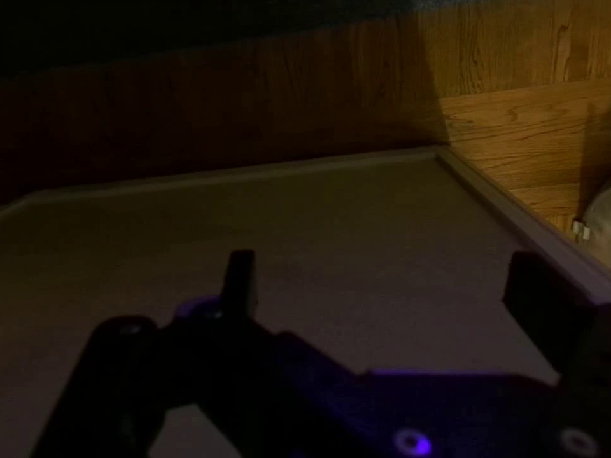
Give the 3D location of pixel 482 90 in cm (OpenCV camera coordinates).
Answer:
(51.7, -40.7, 138.4)

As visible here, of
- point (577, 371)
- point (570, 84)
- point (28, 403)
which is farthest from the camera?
point (570, 84)

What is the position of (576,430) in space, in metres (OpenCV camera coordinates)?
(0.041, 0.031, 0.072)

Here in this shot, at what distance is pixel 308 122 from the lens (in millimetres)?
1481

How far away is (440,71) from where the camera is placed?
4.540 feet

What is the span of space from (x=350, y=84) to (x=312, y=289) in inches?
36.04

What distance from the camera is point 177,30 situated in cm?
140.5

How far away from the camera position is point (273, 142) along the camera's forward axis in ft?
4.944

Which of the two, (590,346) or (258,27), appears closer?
(590,346)

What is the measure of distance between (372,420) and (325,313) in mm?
565

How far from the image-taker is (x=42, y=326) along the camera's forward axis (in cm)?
71.2

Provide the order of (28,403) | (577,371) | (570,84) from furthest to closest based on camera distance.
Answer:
(570,84) → (28,403) → (577,371)

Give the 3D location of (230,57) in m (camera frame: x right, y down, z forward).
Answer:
(-0.231, -0.526, 1.428)

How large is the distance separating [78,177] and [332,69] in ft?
3.038

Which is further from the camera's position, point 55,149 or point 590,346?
point 55,149

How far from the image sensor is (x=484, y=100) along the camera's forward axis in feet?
4.569

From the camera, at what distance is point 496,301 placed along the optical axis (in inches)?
23.94

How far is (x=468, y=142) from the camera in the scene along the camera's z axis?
143.4 centimetres

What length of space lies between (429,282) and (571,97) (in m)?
1.015

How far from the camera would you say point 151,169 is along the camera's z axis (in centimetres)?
156.2

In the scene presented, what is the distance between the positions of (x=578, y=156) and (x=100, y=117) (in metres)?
1.492

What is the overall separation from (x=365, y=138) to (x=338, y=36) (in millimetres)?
313

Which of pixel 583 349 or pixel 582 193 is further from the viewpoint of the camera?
pixel 582 193
